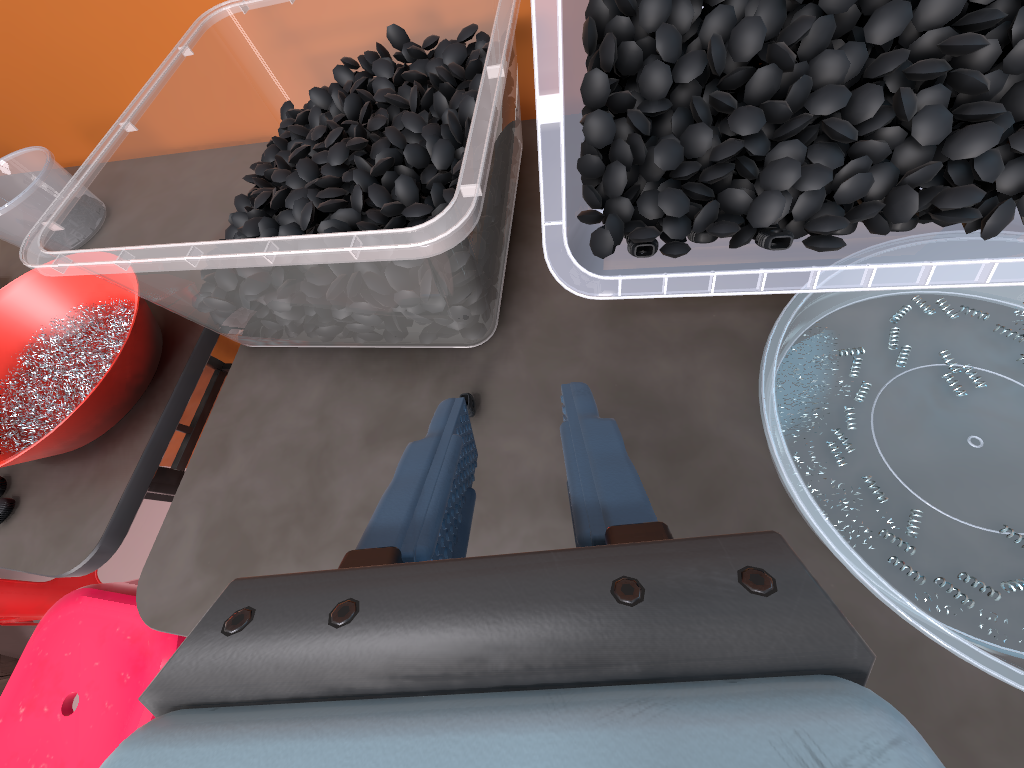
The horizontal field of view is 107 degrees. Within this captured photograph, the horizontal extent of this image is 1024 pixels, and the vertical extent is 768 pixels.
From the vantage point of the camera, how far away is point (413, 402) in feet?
1.00

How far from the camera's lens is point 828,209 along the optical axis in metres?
0.20

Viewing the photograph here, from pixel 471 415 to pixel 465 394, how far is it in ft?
0.05

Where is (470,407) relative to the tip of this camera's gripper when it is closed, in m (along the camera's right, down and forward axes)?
(-0.032, 0.002, 0.121)

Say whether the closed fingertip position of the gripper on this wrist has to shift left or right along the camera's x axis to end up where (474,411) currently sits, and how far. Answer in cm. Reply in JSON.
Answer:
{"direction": "left", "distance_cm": 3.0}

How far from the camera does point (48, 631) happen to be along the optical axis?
1.942 feet

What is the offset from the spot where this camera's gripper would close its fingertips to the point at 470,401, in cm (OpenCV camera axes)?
(-3.2, -0.2, 12.2)

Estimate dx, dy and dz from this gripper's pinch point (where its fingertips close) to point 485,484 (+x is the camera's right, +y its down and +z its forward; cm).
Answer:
(-2.1, 5.5, 11.4)

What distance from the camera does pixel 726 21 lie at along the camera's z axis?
0.20m

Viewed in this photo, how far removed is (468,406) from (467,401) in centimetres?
1.7

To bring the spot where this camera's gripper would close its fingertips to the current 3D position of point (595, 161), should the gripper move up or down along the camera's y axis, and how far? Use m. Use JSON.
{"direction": "up", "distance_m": 0.138}

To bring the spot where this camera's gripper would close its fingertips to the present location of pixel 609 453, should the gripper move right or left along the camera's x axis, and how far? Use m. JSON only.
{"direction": "right", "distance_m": 0.024}

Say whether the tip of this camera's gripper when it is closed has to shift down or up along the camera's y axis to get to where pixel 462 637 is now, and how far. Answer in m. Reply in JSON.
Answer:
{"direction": "down", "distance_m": 0.020}

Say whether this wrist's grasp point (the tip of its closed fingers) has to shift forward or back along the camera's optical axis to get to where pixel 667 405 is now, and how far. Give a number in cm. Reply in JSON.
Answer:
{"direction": "forward", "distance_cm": 11.3}

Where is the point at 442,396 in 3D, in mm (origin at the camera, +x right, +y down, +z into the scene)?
(-55, 10, 301)

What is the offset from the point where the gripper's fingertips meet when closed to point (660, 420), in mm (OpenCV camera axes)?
(100, 10, 110)

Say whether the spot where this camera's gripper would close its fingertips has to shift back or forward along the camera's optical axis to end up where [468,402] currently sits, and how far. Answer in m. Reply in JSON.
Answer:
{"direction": "forward", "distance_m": 0.120}

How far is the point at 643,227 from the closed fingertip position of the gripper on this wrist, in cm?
14.0

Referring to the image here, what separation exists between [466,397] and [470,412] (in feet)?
0.04

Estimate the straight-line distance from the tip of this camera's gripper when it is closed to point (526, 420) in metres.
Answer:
0.13
